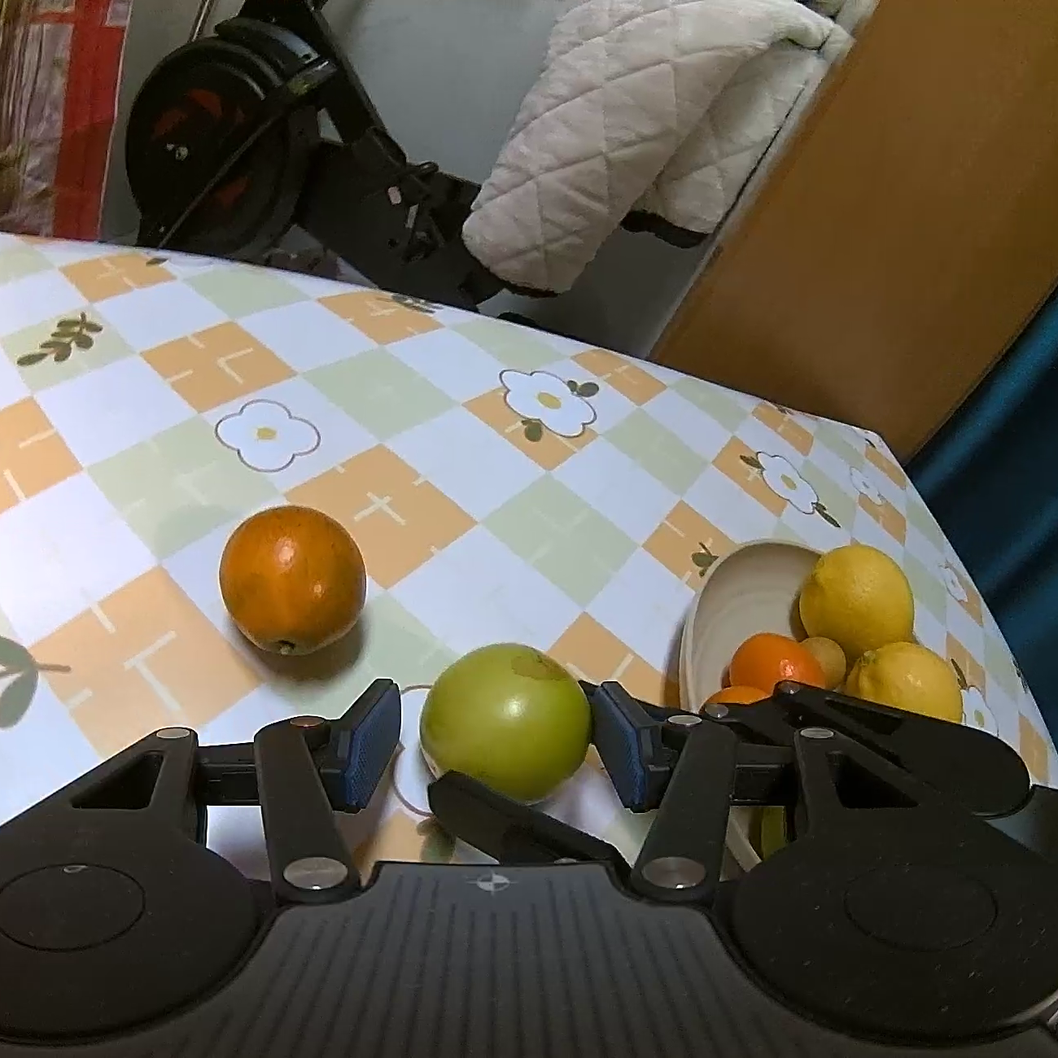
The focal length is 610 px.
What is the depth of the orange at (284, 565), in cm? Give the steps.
Real size ≈ 4.2 cm
Endpoints: (254, 514), (330, 642)
Apparent size = √((330 - 254)² + (642 - 514)²) = 149 px
Depth = focal length × real size / apparent size = 610 × 4.2 / 149 = 17.2 cm
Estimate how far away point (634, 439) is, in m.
0.330
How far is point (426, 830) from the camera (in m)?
0.161
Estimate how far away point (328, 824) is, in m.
0.075
